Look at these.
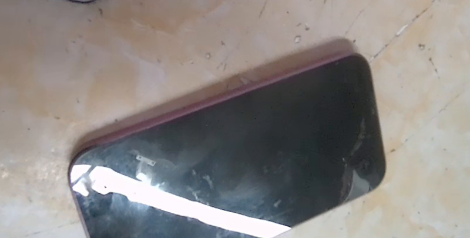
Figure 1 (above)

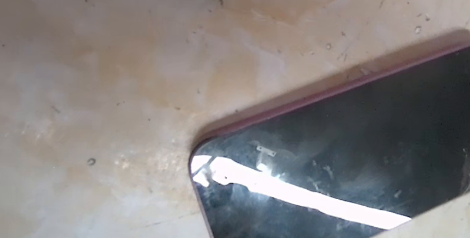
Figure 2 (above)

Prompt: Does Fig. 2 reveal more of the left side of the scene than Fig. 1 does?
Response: yes

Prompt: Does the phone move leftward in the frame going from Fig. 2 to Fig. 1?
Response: yes

